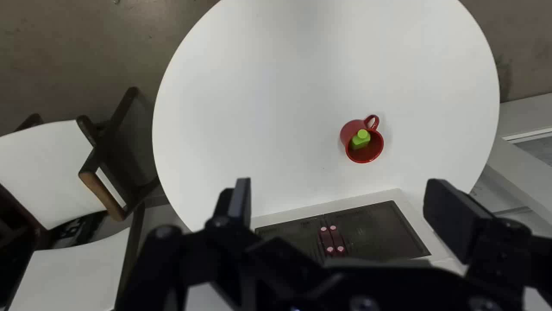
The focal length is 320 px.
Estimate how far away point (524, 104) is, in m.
1.651
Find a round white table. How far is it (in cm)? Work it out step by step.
Location: (258, 108)
Edge pixels: (153, 120), (498, 88)
Apparent span = sqrt((498 - 153)**2 + (120 - 88)**2) = 346 px
True span ~ 86.2 cm
Distance = focal length * true span / apparent span = 320 * 86.2 / 346 = 79.7 cm
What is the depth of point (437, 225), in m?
0.149
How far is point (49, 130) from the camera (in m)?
1.138
